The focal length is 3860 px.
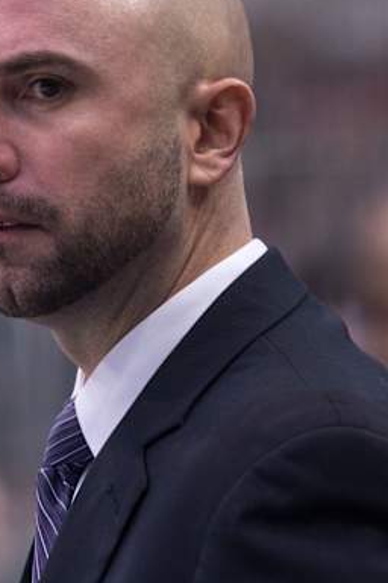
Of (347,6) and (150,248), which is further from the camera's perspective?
(347,6)

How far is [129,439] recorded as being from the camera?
10.0 feet

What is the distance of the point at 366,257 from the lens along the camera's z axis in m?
5.33

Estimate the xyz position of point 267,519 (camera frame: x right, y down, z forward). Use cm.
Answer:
(5, 16, 269)

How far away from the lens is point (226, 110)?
318 cm

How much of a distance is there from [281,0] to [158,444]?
2798mm

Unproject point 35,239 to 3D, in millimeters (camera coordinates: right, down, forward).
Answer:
(-127, -42, 3097)

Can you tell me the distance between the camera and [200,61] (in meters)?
3.14

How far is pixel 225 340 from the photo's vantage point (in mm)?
3055

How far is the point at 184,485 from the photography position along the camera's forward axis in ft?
9.37

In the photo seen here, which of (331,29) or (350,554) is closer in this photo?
(350,554)

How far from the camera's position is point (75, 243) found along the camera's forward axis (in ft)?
10.1

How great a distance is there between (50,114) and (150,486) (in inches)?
12.9

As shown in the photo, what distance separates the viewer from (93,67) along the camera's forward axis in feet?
10.0

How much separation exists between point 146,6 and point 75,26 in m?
0.07

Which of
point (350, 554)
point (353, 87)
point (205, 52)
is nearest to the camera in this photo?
point (350, 554)

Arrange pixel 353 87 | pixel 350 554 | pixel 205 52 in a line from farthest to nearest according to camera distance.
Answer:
1. pixel 353 87
2. pixel 205 52
3. pixel 350 554

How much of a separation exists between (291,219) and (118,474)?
2595mm

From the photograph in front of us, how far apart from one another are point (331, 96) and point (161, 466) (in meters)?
2.58

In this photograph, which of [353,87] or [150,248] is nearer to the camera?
[150,248]

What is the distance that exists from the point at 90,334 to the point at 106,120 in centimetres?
23

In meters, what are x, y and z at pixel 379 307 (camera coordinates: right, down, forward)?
(0.25, 0.02, 5.25)

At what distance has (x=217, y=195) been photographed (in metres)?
3.21
